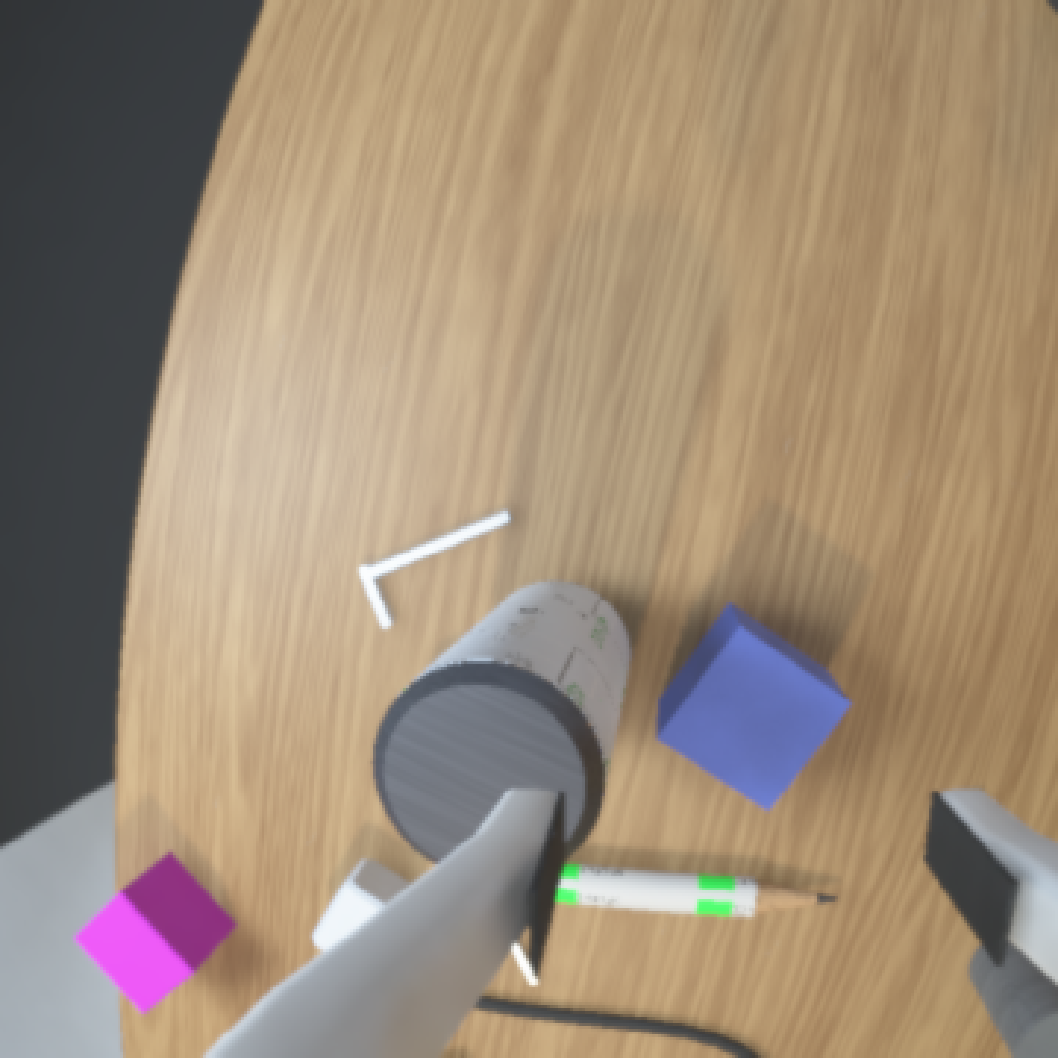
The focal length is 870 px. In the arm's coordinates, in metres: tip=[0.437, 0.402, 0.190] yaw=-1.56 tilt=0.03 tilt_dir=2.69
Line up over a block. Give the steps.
Block: at (750, 706)
Spot straight below the gripper: (714, 667)
Error right in the image ≈ 0.012 m
Error up in the image ≈ -0.013 m
Image right, in the arm's axes = (cos(yaw), sin(yaw)) = (cos(-1.56), sin(-1.56)) = (0.011, -1.000)
Image up, in the arm's axes = (-sin(yaw), cos(yaw)) = (1.000, 0.011)
Move = error right × image right + error up × image up = 0.012 × (0.011, -1.000) + (-0.013) × (1.000, 0.011) = (-0.013, -0.012) m
New position = tip + move = (0.437, 0.402) + (-0.013, -0.012) = (0.424, 0.390) m
Distance to move = √((-0.013)² + (-0.012)²) = 0.018 m
Lined up to begin with (within 0.02 m)? 0.018 < 0.02, so yes
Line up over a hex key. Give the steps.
Hex key: at (421, 553)
Spot straight below the gripper: (714, 667)
Error right in the image ≈ -0.105 m
Error up in the image ≈ 0.028 m
Image right, in the arm's axes = (cos(yaw), sin(yaw)) = (cos(-1.56), sin(-1.56)) = (0.011, -1.000)
Image up, in the arm's axes = (-sin(yaw), cos(yaw)) = (1.000, 0.011)
Move = error right × image right + error up × image up = -0.105 × (0.011, -1.000) + 0.028 × (1.000, 0.011) = (0.027, 0.105) m
New position = tip + move = (0.437, 0.402) + (0.027, 0.105) = (0.464, 0.507) m
Distance to move = √(0.027² + 0.105²) = 0.108 m
Lined up to begin with (within 0.02 m)? 0.108 ≥ 0.02, so no
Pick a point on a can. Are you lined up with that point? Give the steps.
Can: at (506, 718)
Spot straight below the gripper: (714, 667)
Error right in the image ≈ -0.049 m
Error up in the image ≈ 0.009 m, after correcting for the viewing angle (in raw pixels, the point is below the landing spot)
Image right, in the arm's axes = (cos(yaw), sin(yaw)) = (cos(-1.56), sin(-1.56)) = (0.011, -1.000)
Image up, in the arm's axes = (-sin(yaw), cos(yaw)) = (1.000, 0.011)
Move = error right × image right + error up × image up = -0.049 × (0.011, -1.000) + 0.009 × (1.000, 0.011) = (0.008, 0.049) m
New position = tip + move = (0.437, 0.402) + (0.008, 0.049) = (0.445, 0.451) m
Distance to move = √(0.008² + 0.049²) = 0.050 m
Lined up (within 0.02 m)? 0.050 ≥ 0.02, so no
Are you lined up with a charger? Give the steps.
Charger: at (357, 900)
Spot straight below the gripper: (714, 667)
Error right in the image ≈ -0.128 m
Error up in the image ≈ -0.103 m
Image right, in the arm's axes = (cos(yaw), sin(yaw)) = (cos(-1.56), sin(-1.56)) = (0.011, -1.000)
Image up, in the arm's axes = (-sin(yaw), cos(yaw)) = (1.000, 0.011)
Move = error right × image right + error up × image up = -0.128 × (0.011, -1.000) + (-0.103) × (1.000, 0.011) = (-0.104, 0.127) m
New position = tip + move = (0.437, 0.402) + (-0.104, 0.127) = (0.333, 0.529) m
Distance to move = √((-0.104)² + 0.127²) = 0.164 m
Lined up (within 0.02 m)? 0.164 ≥ 0.02, so no
